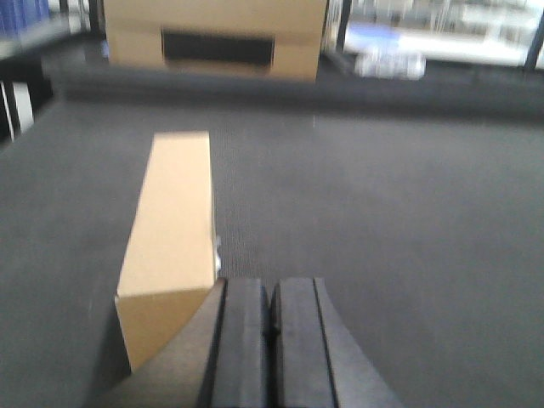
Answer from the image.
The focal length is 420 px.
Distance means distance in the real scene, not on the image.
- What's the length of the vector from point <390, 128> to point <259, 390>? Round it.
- about 93cm
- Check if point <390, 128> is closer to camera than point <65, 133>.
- no
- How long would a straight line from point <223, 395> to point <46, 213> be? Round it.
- about 54cm
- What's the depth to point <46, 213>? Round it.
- about 54cm
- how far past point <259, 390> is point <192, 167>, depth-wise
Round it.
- about 29cm
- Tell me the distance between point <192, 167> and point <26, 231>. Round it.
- about 27cm
